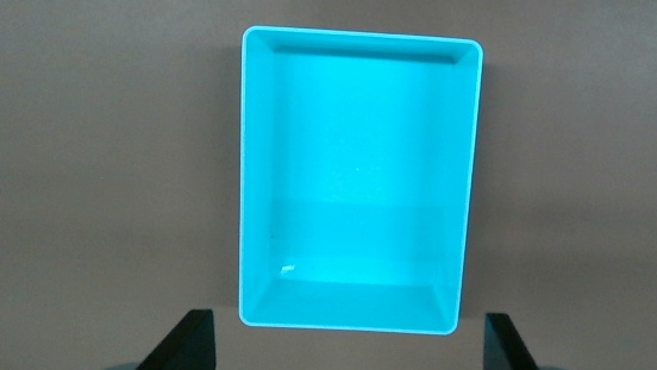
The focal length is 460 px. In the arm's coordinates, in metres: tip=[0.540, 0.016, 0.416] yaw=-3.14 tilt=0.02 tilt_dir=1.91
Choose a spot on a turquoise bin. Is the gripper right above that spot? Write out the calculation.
Turquoise bin: at (358, 120)
Spot straight below the gripper: (370, 162)
Gap right in the picture ~ -0.012 m
Gap up in the picture ~ 0.050 m
Picture right, in the arm's axes = (cos(yaw), sin(yaw)) = (cos(-3.14), sin(-3.14)) = (-1.000, -0.002)
Picture up, in the arm's axes = (-sin(yaw), cos(yaw)) = (0.002, -1.000)
Move = gap right * picture right + gap up * picture up = -0.012 * (-1.000, -0.002) + 0.050 * (0.002, -1.000) = (0.012, -0.050) m
New position = tip + move = (0.540, 0.016) + (0.012, -0.050) = (0.552, -0.034) m
Length of the move = sqrt(0.012**2 + (-0.050)**2) = 0.051 m
Lined up (within 0.02 m)? 0.051 >= 0.02, so no
